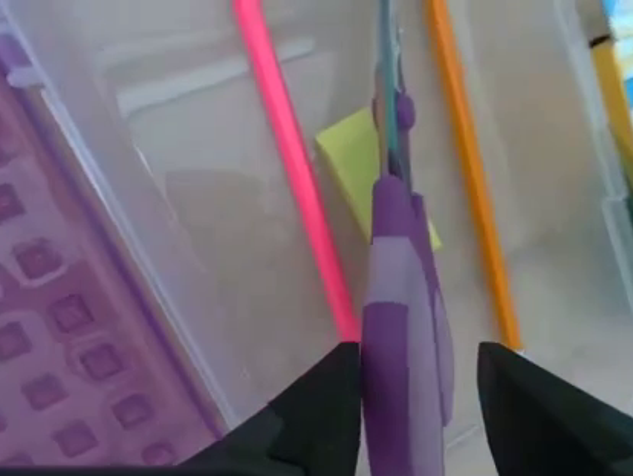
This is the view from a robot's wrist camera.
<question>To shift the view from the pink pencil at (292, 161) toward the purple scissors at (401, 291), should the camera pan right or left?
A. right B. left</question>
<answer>A</answer>
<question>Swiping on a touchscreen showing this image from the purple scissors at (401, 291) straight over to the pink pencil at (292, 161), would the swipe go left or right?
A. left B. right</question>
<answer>A</answer>
